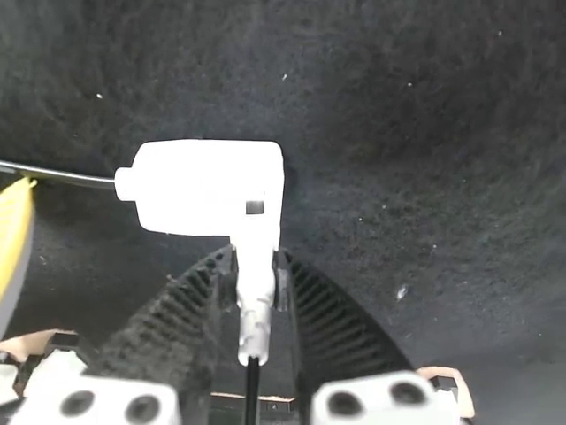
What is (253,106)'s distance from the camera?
0.425ft

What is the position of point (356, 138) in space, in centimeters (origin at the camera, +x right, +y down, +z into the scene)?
(2.7, -2.3, 13.8)

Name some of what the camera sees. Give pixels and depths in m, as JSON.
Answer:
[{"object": "white outlet socket", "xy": [208, 188], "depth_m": 0.130}, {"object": "white two-prong plug", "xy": [256, 297], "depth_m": 0.123}]

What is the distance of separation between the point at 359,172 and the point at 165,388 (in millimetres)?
98

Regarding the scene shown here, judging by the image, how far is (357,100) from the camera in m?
0.129

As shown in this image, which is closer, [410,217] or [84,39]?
[84,39]

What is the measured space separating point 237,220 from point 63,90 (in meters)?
0.067

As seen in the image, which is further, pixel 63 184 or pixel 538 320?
pixel 538 320

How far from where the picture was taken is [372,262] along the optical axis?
177 millimetres

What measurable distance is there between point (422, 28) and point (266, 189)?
6.6 cm

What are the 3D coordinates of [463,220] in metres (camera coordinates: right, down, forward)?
(0.075, 0.006, 0.162)

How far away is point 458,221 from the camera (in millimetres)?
163

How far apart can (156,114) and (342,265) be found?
100 millimetres

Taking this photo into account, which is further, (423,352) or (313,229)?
(423,352)

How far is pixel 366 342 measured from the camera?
0.298ft

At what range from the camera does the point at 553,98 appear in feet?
0.427

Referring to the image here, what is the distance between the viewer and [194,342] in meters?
0.090

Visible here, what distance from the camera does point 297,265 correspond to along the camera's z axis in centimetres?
12.3
